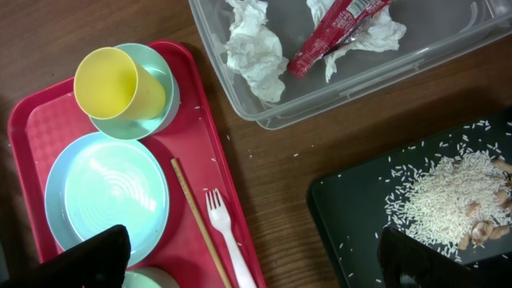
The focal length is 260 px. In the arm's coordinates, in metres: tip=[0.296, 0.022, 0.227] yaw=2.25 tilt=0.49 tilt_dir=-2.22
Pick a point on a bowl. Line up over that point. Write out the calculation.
Bowl: pixel (107, 190)
Going straight down, the gripper lands at: (278, 180)
Error right in the picture ≈ -0.235 m
Error up in the picture ≈ -0.021 m
Picture right, in the arm's axes = (cos(yaw), sin(yaw)) = (cos(2.25), sin(2.25)) = (-0.628, 0.778)
Picture up, in the arm's axes = (-sin(yaw), cos(yaw)) = (-0.778, -0.628)
Move = error right × picture right + error up × picture up = -0.235 × (-0.628, 0.778) + (-0.021) × (-0.778, -0.628) = (0.164, -0.170) m
New position = tip + move = (0.296, 0.022) + (0.164, -0.170) = (0.460, -0.148) m
Distance to move = √(0.164² + (-0.170)²) = 0.236 m
Lined up to begin with (within 0.02 m)? 0.236 ≥ 0.02, so no
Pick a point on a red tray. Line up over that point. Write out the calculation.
Red tray: pixel (49, 121)
Going straight down, the gripper lands at: (278, 180)
Error right in the picture ≈ -0.337 m
Error up in the picture ≈ 0.078 m
Picture right, in the arm's axes = (cos(yaw), sin(yaw)) = (cos(2.25), sin(2.25)) = (-0.628, 0.778)
Picture up, in the arm's axes = (-sin(yaw), cos(yaw)) = (-0.778, -0.628)
Move = error right × picture right + error up × picture up = -0.337 × (-0.628, 0.778) + 0.078 × (-0.778, -0.628) = (0.151, -0.311) m
New position = tip + move = (0.296, 0.022) + (0.151, -0.311) = (0.447, -0.289) m
Distance to move = √(0.151² + (-0.311)²) = 0.346 m
Lined up to begin with (within 0.02 m)? 0.346 ≥ 0.02, so no
